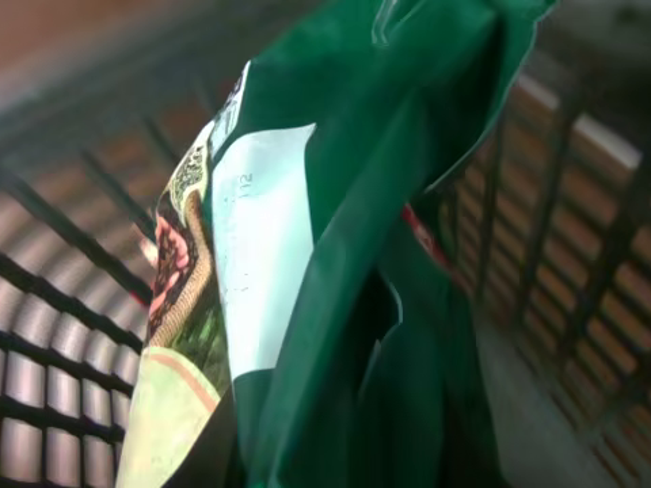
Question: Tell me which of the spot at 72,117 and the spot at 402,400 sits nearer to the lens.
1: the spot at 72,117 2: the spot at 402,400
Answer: 2: the spot at 402,400

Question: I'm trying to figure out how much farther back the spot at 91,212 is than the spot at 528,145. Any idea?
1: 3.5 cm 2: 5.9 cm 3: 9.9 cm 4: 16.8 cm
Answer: 2: 5.9 cm

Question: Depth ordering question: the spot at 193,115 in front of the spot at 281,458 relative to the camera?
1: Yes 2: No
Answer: 2: No

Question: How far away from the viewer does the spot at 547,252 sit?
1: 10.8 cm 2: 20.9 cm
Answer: 2: 20.9 cm

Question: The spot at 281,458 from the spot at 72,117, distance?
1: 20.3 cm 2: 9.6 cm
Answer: 1: 20.3 cm

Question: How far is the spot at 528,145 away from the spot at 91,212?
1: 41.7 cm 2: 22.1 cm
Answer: 2: 22.1 cm

